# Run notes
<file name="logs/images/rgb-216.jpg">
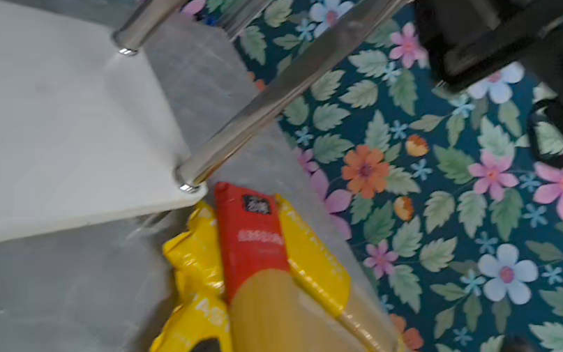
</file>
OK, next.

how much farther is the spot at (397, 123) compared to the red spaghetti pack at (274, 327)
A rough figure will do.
290 mm.
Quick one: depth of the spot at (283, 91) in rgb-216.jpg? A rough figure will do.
403 mm or so.
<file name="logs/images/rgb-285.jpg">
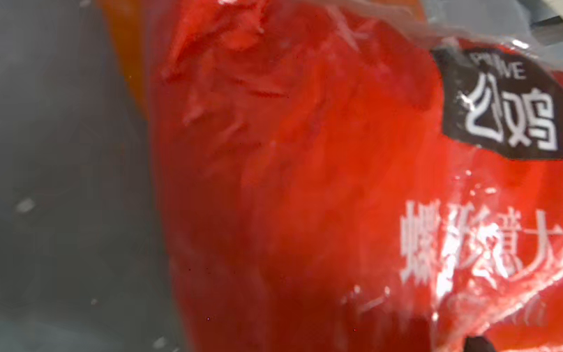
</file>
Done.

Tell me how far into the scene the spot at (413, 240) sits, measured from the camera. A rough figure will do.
Close to 88 mm.
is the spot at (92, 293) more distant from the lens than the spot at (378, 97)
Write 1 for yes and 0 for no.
1
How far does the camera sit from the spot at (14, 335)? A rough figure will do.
Looks like 178 mm.
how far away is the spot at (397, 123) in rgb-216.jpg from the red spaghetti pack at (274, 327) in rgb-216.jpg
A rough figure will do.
Estimated: 417 mm.
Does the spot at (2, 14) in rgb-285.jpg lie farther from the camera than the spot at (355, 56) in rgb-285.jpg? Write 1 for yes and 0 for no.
1
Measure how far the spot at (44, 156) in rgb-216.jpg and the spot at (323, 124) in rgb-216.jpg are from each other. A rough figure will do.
Just about 538 mm.
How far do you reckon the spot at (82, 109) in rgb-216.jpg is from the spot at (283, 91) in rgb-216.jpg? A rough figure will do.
Somewhere around 173 mm.
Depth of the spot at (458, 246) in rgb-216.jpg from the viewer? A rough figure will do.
The camera is 757 mm from the spot at (458, 246) in rgb-216.jpg.
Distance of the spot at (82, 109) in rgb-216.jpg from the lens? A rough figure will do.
It's 437 mm away.
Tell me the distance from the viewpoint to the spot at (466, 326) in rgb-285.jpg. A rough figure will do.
Looks like 94 mm.
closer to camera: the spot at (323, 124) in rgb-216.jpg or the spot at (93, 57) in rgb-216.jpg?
It looks like the spot at (93, 57) in rgb-216.jpg is nearer.
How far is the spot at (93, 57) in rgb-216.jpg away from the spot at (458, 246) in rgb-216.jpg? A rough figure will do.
Roughly 587 mm in a straight line.
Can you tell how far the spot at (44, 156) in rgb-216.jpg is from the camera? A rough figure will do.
It's about 388 mm away.
